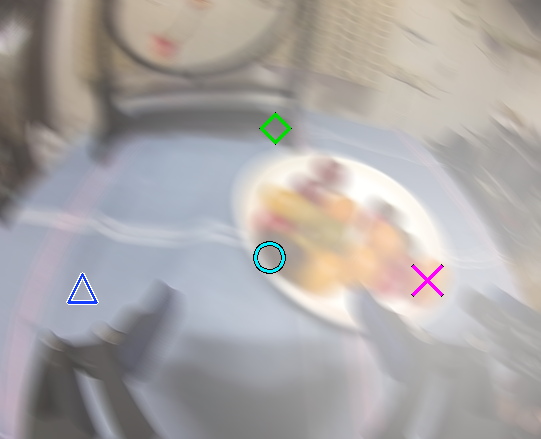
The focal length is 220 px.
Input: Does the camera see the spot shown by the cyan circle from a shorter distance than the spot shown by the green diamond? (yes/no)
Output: yes
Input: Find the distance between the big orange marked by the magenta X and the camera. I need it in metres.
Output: 0.156 m
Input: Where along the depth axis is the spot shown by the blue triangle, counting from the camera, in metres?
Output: 0.146 m
